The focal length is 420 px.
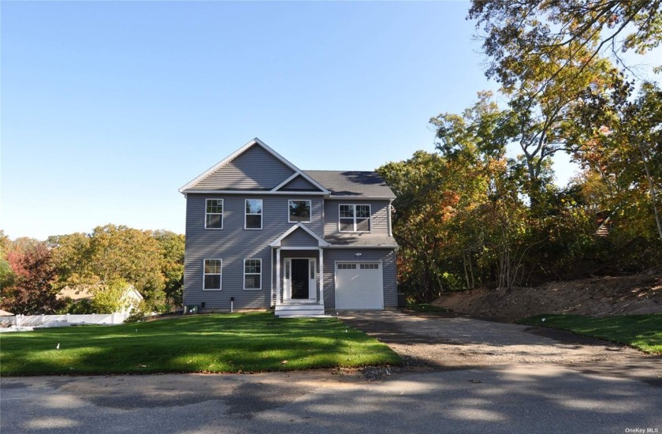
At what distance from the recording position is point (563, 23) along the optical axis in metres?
11.5

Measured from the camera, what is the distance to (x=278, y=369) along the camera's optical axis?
7.26m

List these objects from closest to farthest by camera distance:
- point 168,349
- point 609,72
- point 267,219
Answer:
point 168,349 < point 609,72 < point 267,219

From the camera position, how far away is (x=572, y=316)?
1345 centimetres

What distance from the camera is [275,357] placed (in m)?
7.71

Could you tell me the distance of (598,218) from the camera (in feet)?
61.8

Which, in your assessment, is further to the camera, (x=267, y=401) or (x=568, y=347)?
(x=568, y=347)

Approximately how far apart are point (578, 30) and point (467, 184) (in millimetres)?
8024

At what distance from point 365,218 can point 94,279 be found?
1879cm

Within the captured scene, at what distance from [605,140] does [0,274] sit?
3165 cm

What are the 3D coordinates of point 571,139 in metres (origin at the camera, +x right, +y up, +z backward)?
(11.19, 3.61, -19.55)

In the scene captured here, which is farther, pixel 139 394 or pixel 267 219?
pixel 267 219

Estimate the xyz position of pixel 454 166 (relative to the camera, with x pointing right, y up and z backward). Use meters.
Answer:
(5.83, 2.40, -19.89)

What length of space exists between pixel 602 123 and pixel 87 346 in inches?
590

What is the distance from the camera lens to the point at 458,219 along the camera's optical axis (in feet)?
66.1

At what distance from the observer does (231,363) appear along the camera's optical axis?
7492mm

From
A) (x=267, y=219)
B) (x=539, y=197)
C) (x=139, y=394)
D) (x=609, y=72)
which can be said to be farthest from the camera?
(x=267, y=219)

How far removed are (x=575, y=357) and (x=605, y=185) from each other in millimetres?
11715

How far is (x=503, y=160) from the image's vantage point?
19000 millimetres

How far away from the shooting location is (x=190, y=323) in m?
15.6

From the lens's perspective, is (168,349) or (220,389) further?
(168,349)

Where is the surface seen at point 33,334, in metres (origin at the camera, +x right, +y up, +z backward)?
(-8.80, -3.48, -12.44)

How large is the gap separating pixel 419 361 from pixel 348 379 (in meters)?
1.81
